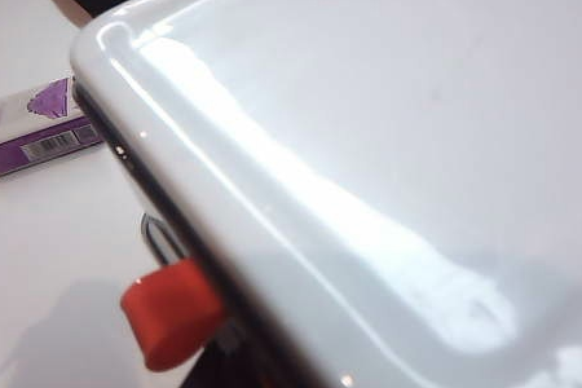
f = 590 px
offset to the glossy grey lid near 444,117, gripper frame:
Right by 3.4 cm / up by 3.6 cm / forward by 2.0 cm
